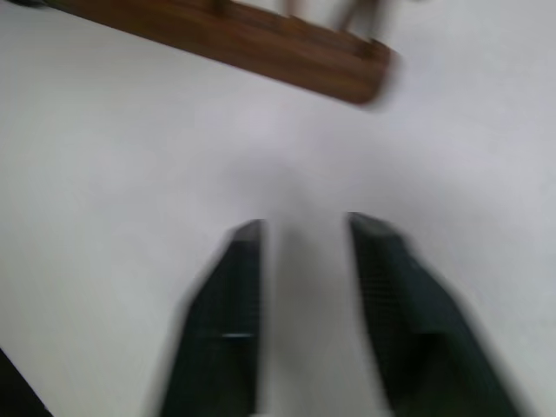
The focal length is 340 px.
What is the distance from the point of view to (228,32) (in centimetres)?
16.0

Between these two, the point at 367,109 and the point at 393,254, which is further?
the point at 367,109

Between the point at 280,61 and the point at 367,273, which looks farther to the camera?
the point at 280,61

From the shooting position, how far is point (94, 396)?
0.10 m

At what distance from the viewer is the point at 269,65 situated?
158mm

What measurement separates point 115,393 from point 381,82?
153 mm

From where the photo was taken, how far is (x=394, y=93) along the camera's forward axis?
156mm

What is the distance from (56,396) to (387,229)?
0.350ft

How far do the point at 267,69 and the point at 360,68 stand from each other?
0.138 ft

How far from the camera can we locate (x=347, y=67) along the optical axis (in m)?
0.15

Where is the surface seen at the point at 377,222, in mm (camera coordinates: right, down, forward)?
(27, 4, 88)

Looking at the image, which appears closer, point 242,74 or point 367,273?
point 367,273

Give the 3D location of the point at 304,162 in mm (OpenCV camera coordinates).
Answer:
(13, -19, 139)

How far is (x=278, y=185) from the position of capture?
0.13 meters

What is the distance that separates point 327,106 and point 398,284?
105 millimetres

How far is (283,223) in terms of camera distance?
0.389ft

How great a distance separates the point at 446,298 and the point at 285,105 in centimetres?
11.1

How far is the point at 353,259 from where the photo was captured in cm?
8.3

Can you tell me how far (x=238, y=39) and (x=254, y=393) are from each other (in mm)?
147

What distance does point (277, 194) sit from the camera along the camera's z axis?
0.13 metres

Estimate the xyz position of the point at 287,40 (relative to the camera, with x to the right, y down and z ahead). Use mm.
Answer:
(7, -76, 155)
